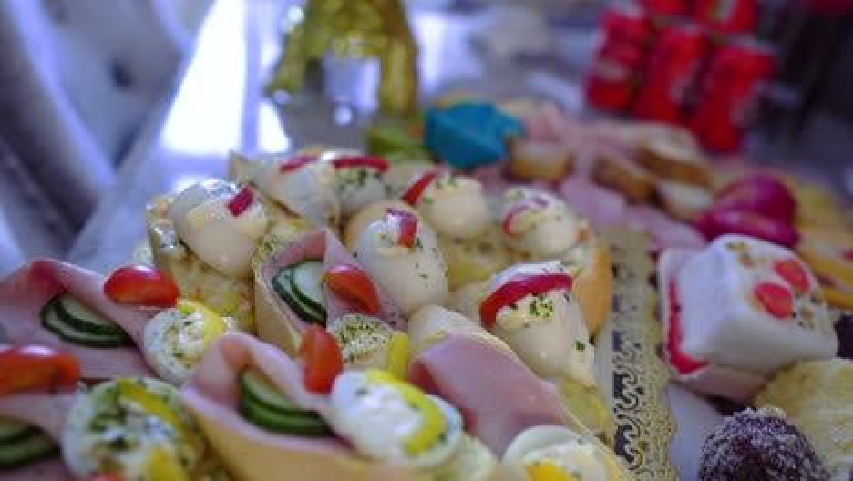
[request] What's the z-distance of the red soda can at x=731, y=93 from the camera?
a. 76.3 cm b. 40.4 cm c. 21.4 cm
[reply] a
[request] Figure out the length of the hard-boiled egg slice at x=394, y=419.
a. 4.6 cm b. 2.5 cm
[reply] a
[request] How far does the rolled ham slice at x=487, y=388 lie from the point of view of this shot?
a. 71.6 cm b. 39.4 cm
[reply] b
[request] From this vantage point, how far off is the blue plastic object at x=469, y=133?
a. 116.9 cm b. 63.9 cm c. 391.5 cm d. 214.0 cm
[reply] b
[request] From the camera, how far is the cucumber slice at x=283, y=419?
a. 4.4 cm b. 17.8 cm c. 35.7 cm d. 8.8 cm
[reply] c
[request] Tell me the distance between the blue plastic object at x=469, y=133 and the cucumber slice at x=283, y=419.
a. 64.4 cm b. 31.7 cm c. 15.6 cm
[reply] b
